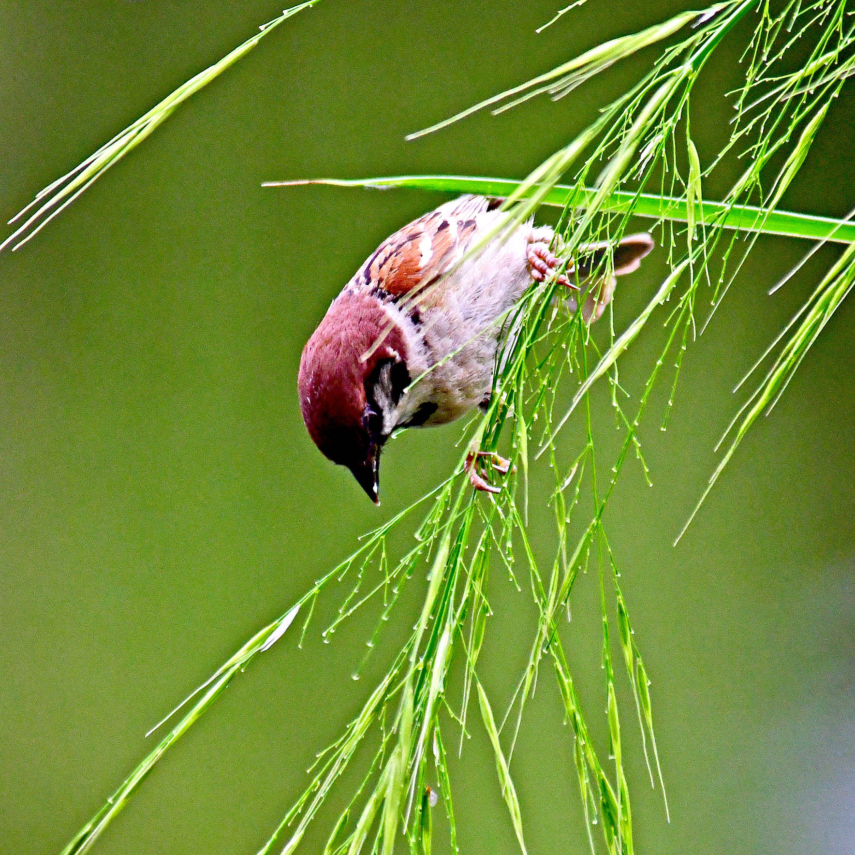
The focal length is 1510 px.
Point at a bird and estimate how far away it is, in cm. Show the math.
Pixel: (432, 328)
Endpoints: (310, 429), (646, 235)
Size in the image = √((646 - 310)² + (429 - 235)²) = 388 px
True size ≈ 6.5 cm
Distance from the camera = focal length × true size / size in the image = 1510 × 6.5 / 388 = 25.3 cm
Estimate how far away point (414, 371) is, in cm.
25.5
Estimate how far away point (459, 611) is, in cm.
15.7
